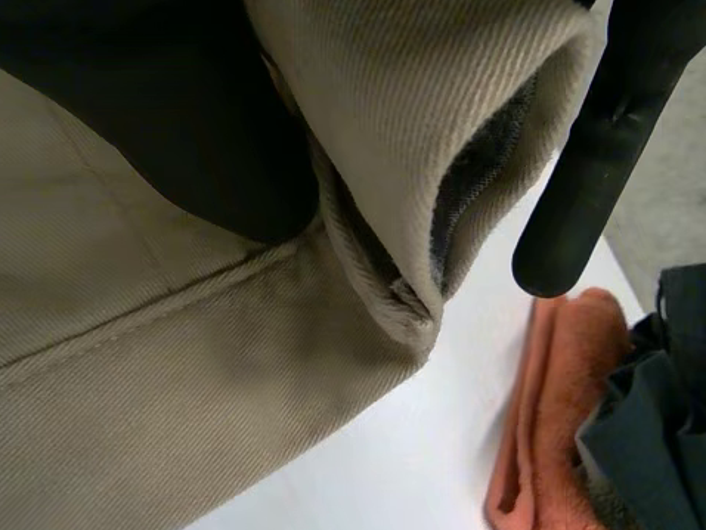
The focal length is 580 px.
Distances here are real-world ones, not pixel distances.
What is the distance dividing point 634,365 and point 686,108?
0.429 metres

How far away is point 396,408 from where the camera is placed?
25.4 centimetres

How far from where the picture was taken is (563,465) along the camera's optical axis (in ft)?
0.885

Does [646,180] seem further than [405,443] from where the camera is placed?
Yes

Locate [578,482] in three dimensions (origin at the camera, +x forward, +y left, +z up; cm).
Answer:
(26.3, -10.4, -10.1)

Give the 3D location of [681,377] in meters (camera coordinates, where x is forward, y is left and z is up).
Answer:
(0.241, -0.140, -0.048)

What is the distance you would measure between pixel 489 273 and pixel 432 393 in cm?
12.1

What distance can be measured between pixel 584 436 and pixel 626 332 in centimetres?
14.7

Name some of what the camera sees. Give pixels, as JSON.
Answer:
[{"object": "hem", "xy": [406, 92]}]

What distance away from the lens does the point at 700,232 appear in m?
0.593

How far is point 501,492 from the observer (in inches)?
10.78

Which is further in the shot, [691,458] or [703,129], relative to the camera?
[703,129]

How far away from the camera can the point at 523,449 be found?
0.287 meters

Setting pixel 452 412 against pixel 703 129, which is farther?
pixel 703 129

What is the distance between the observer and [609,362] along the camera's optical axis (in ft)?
1.076

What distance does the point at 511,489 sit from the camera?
0.274 meters

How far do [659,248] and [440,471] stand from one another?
47.5 centimetres

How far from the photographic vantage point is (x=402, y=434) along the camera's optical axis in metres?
0.250
